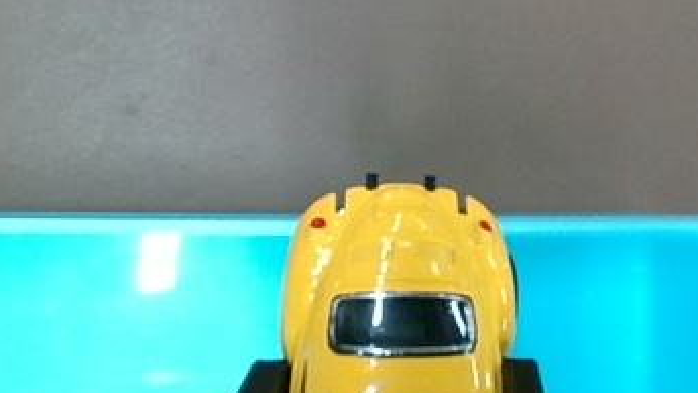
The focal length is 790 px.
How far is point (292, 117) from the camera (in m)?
0.307
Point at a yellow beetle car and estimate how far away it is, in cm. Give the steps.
Pixel: (401, 288)
Opposite edges: (292, 380), (501, 385)
Apparent size = sqrt((501 - 292)^2 + (385 - 380)^2) = 209 px
Actual size: about 3.8 cm
Depth = focal length * actual size / apparent size = 790 * 3.8 / 209 = 14.4 cm
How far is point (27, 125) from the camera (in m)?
0.290
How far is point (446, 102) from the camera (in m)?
0.319
